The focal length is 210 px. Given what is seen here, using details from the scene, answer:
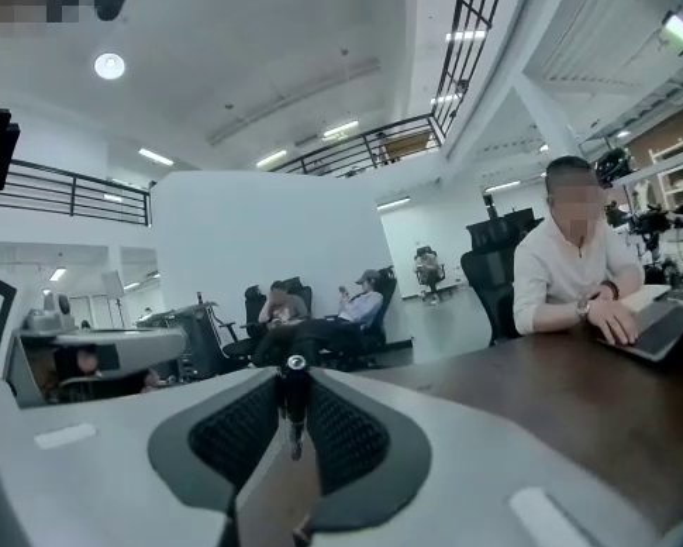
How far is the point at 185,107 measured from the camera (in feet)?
11.847

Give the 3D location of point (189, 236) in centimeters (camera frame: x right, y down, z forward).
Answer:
(-244.1, -60.2, 286.1)

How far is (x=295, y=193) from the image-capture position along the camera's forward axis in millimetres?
2592

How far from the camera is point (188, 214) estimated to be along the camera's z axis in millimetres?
2866

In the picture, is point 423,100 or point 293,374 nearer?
point 293,374

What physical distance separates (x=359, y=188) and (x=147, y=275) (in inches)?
279.63

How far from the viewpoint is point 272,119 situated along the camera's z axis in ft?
16.909

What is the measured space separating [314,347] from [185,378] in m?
1.969

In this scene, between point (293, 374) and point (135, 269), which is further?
point (135, 269)

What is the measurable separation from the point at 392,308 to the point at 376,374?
6.220ft

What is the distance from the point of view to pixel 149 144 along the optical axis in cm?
374.1

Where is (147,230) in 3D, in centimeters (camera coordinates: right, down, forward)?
(-363.7, -80.5, 295.7)

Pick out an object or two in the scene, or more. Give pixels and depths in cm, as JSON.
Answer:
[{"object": "slim black pen", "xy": [295, 394], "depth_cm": 10.0}]

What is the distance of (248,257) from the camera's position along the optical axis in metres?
2.686

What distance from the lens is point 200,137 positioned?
4.910 m

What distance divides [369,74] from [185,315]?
22.975 feet

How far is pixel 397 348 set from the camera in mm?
2483

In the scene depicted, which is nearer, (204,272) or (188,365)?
(188,365)
